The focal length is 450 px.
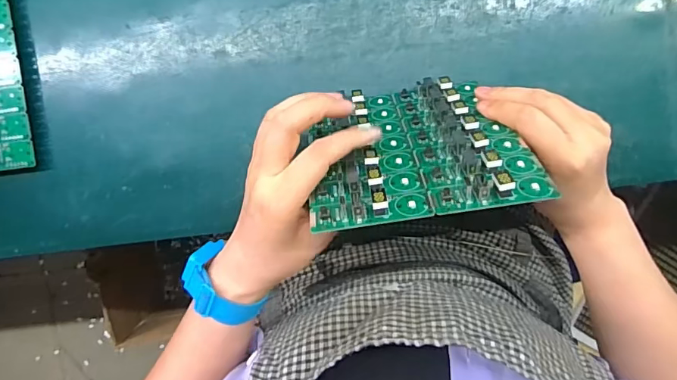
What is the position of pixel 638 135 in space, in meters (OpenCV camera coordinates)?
(0.240, -0.043, 0.364)

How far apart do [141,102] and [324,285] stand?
0.735 feet

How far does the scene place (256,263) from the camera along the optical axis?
29.4 centimetres

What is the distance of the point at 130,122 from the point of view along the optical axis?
0.37 meters

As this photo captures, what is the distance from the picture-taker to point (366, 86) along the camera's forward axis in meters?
0.36

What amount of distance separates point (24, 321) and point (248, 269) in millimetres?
1057

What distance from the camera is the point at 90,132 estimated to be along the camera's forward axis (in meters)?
0.37

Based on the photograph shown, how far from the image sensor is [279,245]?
0.28 meters

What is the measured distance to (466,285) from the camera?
0.40 m

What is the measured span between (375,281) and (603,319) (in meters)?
0.18

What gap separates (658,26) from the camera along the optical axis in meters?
0.35

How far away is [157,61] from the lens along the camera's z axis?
36.7 cm

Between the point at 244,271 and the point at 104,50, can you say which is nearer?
the point at 244,271

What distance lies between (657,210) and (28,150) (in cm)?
92.8

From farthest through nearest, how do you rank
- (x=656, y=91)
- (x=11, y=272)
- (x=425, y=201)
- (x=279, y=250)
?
(x=11, y=272) > (x=656, y=91) > (x=279, y=250) > (x=425, y=201)

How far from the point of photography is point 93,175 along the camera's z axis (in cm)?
37.0

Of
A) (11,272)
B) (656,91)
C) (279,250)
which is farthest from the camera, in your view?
(11,272)

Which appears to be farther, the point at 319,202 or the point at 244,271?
the point at 244,271

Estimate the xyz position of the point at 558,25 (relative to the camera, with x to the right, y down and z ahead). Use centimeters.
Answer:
(17.4, -13.0, 35.9)

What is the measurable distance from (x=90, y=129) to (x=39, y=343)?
0.98 metres

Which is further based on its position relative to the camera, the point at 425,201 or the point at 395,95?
the point at 395,95

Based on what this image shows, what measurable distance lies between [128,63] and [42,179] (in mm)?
118

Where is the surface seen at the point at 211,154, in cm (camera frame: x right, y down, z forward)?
(-10.2, -2.9, 36.5)
